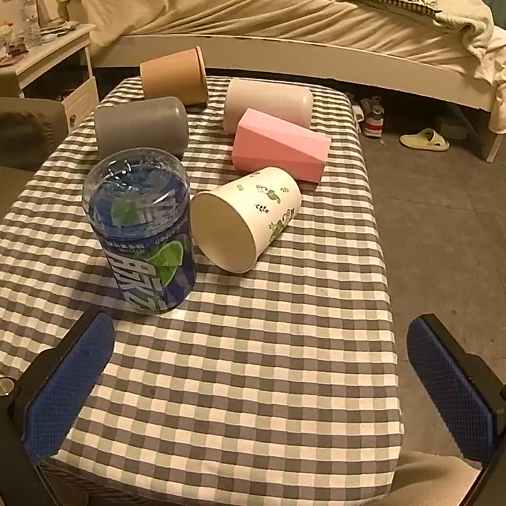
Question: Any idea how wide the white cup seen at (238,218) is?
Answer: approximately 6.1 centimetres

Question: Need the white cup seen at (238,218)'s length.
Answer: approximately 9.8 centimetres

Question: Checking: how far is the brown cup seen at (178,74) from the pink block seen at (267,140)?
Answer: approximately 19.0 centimetres

